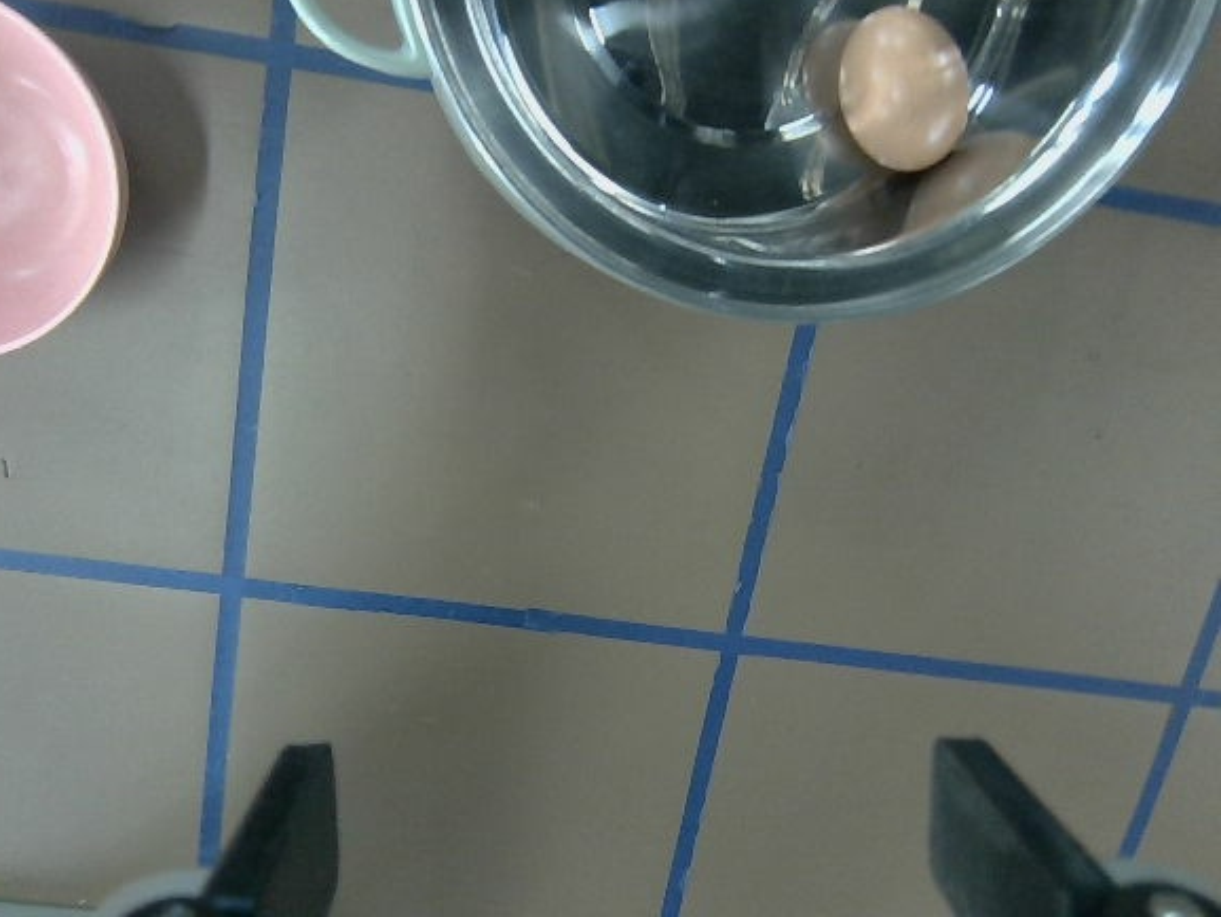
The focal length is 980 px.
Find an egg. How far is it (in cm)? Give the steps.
Position in the image: (905, 70)
Edge pixels: (904, 7), (904, 170)
Apparent span = 170 - 7 = 163 px
Physical span ≈ 5.8 cm
Depth = focal length · physical span / apparent span = 980 · 5.8 / 163 = 34.9 cm
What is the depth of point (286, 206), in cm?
40.3
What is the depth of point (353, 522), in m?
0.44
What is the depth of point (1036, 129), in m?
0.33
